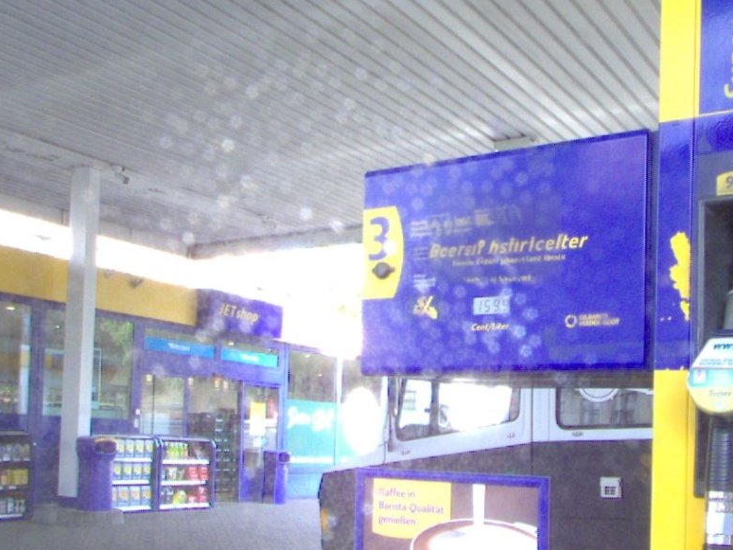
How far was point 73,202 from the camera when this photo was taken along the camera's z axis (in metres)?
12.7

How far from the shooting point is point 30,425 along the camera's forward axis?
41.1 feet

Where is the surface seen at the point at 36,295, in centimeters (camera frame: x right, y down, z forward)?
(-455, 30, 1272)

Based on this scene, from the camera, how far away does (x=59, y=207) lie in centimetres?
1509

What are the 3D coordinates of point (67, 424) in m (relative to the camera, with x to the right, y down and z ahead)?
(-4.04, 1.94, 12.24)

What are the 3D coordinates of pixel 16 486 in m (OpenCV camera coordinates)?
(-4.53, 2.62, 11.65)

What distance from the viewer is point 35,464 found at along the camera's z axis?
11.9m

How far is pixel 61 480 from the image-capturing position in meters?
12.3

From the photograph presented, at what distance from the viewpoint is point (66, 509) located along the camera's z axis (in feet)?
38.3

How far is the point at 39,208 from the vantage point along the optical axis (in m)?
14.9

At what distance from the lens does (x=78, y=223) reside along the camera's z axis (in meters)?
12.6

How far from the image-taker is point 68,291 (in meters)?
13.1
